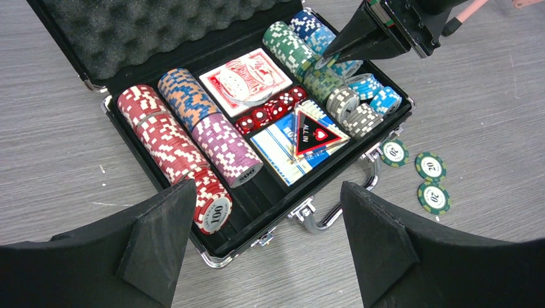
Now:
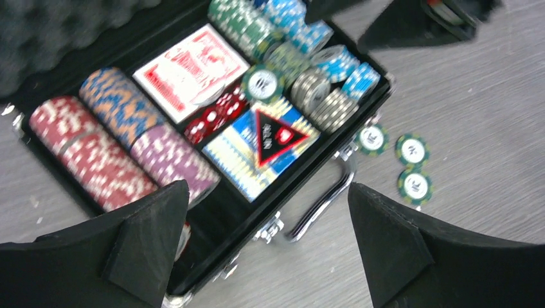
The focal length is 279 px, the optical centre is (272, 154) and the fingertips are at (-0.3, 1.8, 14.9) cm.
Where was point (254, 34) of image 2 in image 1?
[299, 56]
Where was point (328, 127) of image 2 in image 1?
[357, 132]
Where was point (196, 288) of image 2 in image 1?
[236, 251]
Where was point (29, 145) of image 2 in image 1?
[113, 118]
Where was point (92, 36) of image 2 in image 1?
[175, 44]
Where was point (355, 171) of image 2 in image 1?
[379, 177]
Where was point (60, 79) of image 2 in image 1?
[145, 72]
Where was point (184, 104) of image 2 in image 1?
[237, 103]
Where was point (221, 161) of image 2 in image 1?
[264, 150]
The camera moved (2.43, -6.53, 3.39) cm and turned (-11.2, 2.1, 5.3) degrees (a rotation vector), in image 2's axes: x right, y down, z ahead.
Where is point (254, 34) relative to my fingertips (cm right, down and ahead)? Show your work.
In image 1: (299, 56)
Lens distortion: small
With the camera's turn undone = (299, 56) rotated by (11.2, -2.1, -5.3) degrees = (278, -12)
Shift in y = -12 - 34 = -46 px
Pixels from centre = -12 - 154 = -166 px
Depth = (focal length * move down - pixels from centre * move ahead) / shift = (279 * (-6.53) - (-166) * 3.39) / (-46) = (-1821.87 - (-562.74)) / (-46) = -1259.13 / (-46) = 27.4 cm
Right of the camera = (x - centre x) * depth / focal length = (254 - 272) * 27.4 / 279 = -1.8 cm
Down from the camera = (y - centre y) * depth / focal length = (34 - 154) * 27.4 / 279 = -11.8 cm
From the fingertips = (right, down, depth) - fingertips = (-1.8, -11.8, 27.4) - (-0.3, 1.8, 14.9) = (-1.5, -13.6, 12.5) cm
Between the fingers? no
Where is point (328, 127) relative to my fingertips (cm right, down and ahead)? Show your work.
In image 1: (357, 132)
Lens distortion: small
With the camera's turn undone = (357, 132) rotated by (11.2, -2.1, -5.3) degrees = (344, 68)
Shift in y = 68 - 127 = -59 px
Pixels from centre = 68 - 154 = -86 px
Depth = (focal length * move down - pixels from centre * move ahead) / shift = (279 * (-6.53) - (-86) * 3.39) / (-59) = (-1821.87 - (-291.54)) / (-59) = -1530.33 / (-59) = 25.9 cm
Right of the camera = (x - centre x) * depth / focal length = (328 - 272) * 25.9 / 279 = 5.2 cm
Down from the camera = (y - centre y) * depth / focal length = (127 - 154) * 25.9 / 279 = -2.5 cm
From the fingertips = (right, down, depth) - fingertips = (5.2, -2.5, 25.9) - (-0.3, 1.8, 14.9) = (5.5, -4.3, 11.0) cm
Between the fingers? no
